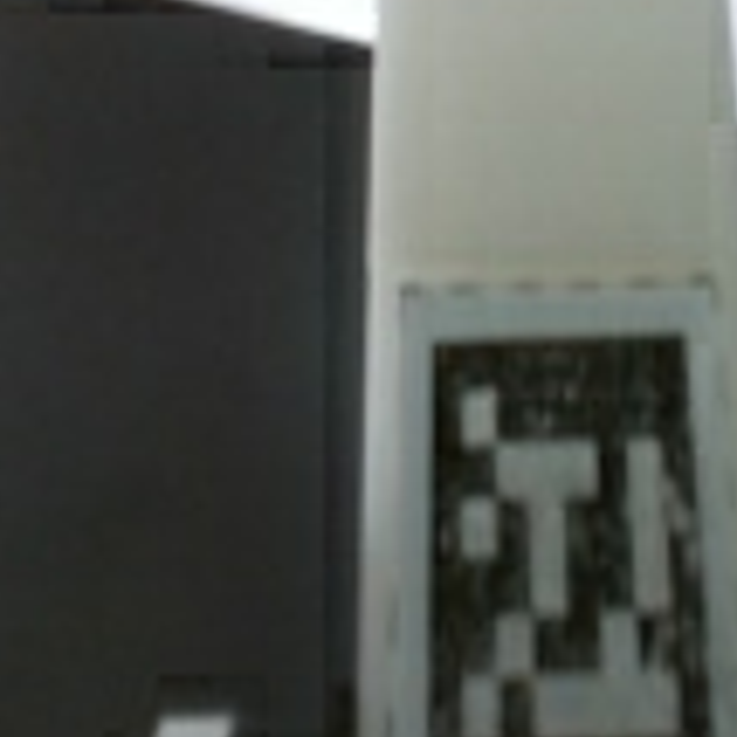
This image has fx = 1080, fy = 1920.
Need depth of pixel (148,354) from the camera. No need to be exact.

Around 241 millimeters.

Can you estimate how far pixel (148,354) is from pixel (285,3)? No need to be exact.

Around 97 millimeters.

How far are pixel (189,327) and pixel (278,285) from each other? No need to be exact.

Around 21 millimeters.

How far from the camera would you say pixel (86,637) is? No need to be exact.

Around 297 millimeters.

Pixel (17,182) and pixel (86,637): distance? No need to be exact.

Around 99 millimeters.

